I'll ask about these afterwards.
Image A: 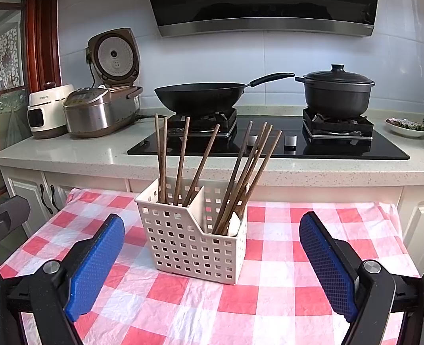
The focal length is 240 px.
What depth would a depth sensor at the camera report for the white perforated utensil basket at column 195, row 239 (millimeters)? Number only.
332
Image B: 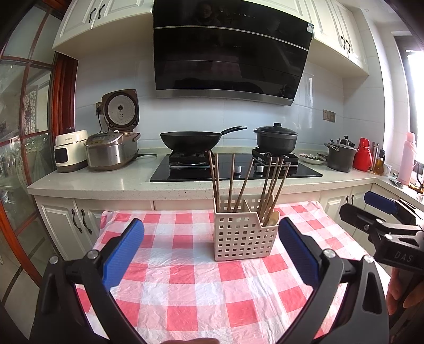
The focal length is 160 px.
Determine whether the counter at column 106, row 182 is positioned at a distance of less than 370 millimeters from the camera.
No
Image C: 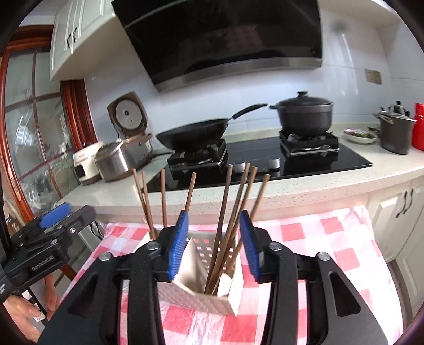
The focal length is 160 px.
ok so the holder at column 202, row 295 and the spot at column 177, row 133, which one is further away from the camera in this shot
spot at column 177, row 133
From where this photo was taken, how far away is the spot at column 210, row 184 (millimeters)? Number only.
477
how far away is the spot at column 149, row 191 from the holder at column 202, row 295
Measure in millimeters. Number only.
417
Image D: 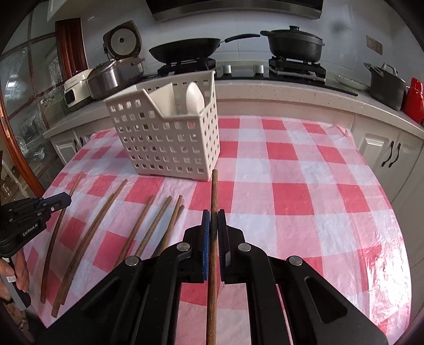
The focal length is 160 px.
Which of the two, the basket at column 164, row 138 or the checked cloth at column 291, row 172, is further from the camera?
checked cloth
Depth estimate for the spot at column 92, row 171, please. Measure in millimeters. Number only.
312
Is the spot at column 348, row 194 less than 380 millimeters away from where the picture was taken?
Yes
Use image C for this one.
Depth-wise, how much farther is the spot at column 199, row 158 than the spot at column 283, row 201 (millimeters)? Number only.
258
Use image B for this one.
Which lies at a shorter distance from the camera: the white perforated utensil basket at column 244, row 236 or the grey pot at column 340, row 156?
white perforated utensil basket
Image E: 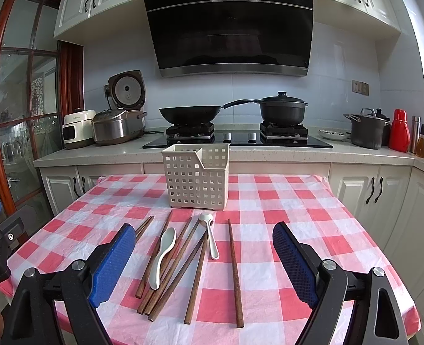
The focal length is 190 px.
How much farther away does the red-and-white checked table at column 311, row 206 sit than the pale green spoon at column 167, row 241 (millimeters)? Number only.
114
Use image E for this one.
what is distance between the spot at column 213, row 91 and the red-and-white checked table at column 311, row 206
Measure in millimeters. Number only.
948
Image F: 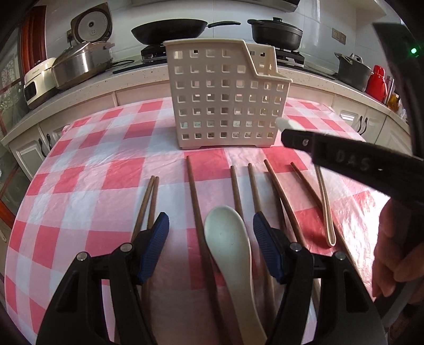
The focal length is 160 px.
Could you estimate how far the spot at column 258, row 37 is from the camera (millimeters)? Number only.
485
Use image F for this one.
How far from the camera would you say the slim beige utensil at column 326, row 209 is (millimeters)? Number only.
138
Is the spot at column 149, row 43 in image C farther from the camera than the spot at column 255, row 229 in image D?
Yes
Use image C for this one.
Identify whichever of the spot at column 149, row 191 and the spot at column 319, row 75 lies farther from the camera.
spot at column 319, row 75
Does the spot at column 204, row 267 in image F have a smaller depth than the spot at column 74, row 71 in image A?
Yes
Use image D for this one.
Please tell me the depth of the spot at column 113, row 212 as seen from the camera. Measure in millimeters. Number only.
217
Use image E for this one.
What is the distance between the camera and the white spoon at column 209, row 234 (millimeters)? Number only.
351
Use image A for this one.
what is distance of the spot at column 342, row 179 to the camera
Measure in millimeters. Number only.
492
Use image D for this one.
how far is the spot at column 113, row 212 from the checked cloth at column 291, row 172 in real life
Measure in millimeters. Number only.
290
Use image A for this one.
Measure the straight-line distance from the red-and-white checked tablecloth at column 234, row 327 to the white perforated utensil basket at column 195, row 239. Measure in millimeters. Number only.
138
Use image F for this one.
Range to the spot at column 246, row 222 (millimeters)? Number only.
149
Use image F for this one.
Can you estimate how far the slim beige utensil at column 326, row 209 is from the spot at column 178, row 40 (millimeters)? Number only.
231
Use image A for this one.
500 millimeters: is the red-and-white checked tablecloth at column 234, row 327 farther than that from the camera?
No
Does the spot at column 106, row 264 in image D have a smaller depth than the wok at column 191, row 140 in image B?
Yes
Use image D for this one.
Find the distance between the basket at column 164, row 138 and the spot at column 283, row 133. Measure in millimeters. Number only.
263
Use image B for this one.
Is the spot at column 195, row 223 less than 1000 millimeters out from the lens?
Yes
